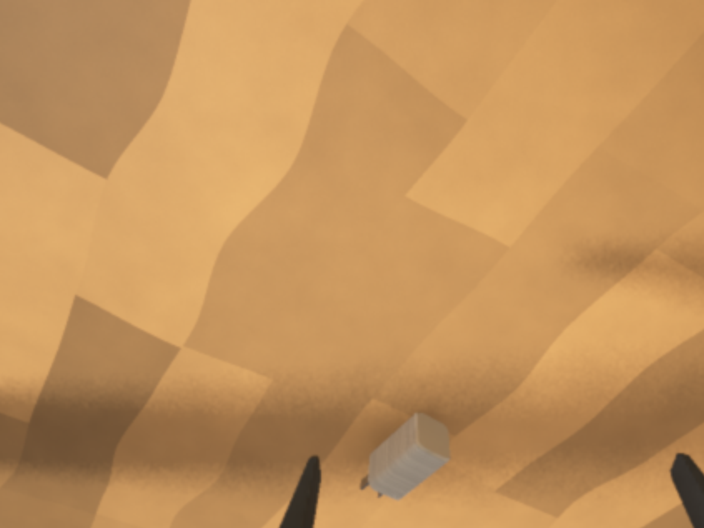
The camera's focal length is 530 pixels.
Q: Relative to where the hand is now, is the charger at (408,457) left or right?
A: Left
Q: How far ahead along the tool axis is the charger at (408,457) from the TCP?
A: 9.9 cm
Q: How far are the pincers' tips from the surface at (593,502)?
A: 26.1 cm
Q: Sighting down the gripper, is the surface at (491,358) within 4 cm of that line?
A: No
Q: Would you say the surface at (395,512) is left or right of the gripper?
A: Left
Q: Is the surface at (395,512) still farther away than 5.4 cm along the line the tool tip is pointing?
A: Yes
